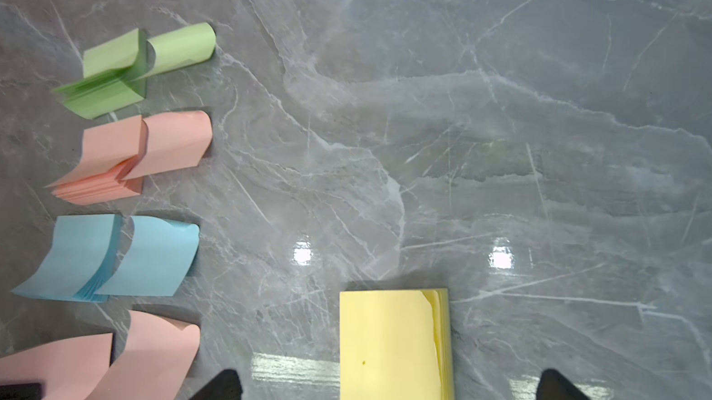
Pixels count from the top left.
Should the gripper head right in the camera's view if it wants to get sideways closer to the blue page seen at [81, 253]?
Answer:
no
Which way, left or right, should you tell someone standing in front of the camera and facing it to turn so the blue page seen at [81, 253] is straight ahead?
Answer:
right
